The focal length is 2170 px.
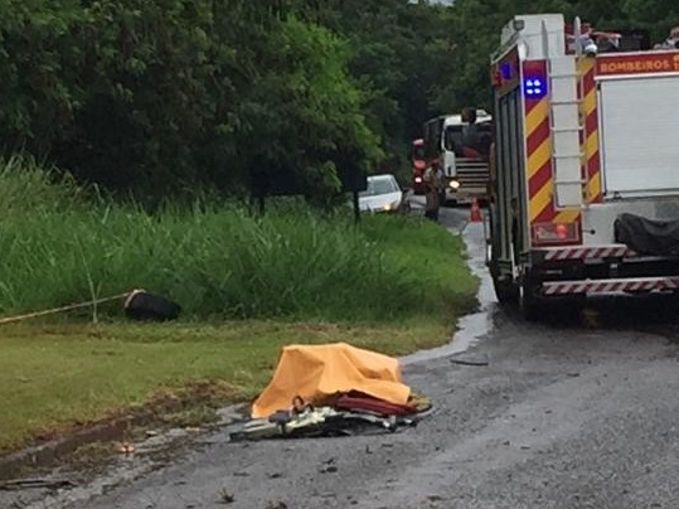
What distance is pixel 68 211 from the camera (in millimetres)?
27291

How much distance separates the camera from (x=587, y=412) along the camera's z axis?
536 inches

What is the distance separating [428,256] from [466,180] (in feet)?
27.9

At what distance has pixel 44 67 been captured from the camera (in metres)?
34.0

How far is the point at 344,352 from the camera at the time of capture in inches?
556

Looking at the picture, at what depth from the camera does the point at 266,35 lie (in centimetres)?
3902

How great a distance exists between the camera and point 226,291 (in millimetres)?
21213

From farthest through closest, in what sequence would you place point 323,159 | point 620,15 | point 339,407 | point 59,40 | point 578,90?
point 620,15 → point 323,159 → point 59,40 → point 578,90 → point 339,407

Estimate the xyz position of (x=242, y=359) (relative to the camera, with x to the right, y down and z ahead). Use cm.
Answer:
(-77, 84, 1729)

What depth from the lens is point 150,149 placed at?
37.1m

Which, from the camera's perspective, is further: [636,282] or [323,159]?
[323,159]

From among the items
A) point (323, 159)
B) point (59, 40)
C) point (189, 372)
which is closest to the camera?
point (189, 372)

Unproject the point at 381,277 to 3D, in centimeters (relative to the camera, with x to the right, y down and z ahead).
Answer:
(43, 24, 2229)

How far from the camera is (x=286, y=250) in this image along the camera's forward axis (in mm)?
21825

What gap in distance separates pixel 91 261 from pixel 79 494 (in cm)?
1088

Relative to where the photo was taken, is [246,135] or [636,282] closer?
[636,282]

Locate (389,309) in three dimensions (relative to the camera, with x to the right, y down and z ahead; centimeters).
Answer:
(51, 55, 2176)

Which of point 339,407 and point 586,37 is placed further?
point 586,37

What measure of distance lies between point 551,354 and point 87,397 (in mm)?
4750

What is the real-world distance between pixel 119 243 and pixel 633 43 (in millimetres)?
5739

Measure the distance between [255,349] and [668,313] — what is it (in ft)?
18.0

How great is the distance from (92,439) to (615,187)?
8.27m

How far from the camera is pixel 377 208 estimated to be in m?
55.6
